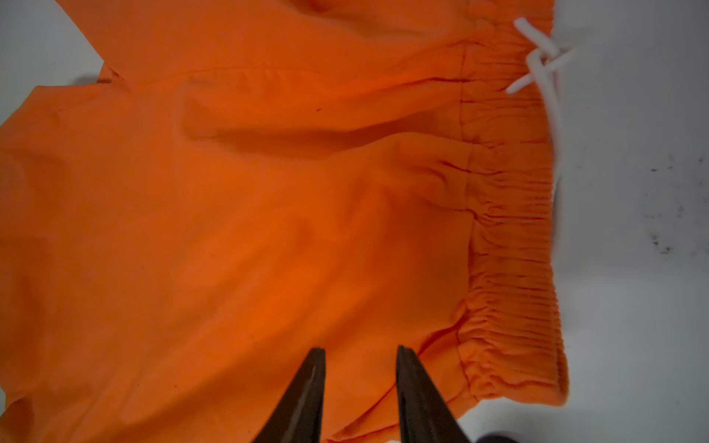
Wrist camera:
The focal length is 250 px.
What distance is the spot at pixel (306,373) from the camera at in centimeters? 7.8 cm.
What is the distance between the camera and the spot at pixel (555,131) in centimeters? 13.5 cm.
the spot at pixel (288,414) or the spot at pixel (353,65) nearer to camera The spot at pixel (288,414).
